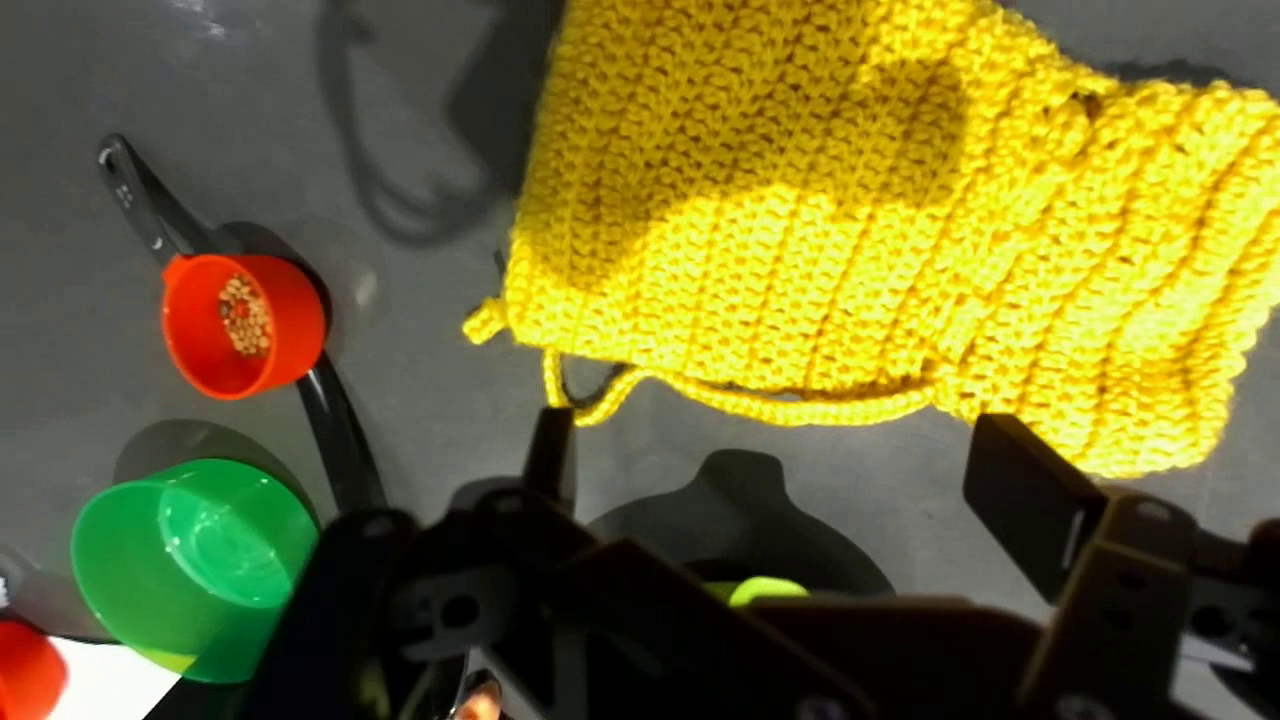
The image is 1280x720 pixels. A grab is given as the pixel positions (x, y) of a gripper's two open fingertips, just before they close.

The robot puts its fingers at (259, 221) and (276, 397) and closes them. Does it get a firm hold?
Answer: Yes

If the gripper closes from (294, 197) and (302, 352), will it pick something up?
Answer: No

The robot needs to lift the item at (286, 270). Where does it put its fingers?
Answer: [[242, 216], [289, 390]]

